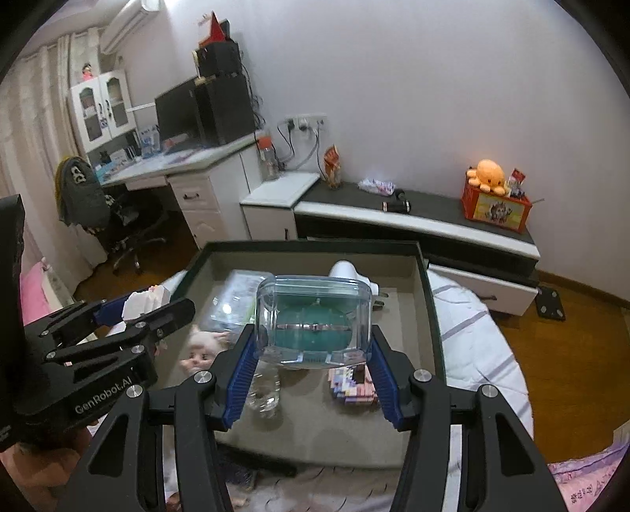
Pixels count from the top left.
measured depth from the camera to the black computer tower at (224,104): 0.942m
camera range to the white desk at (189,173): 0.962m
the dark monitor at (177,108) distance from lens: 1.132m
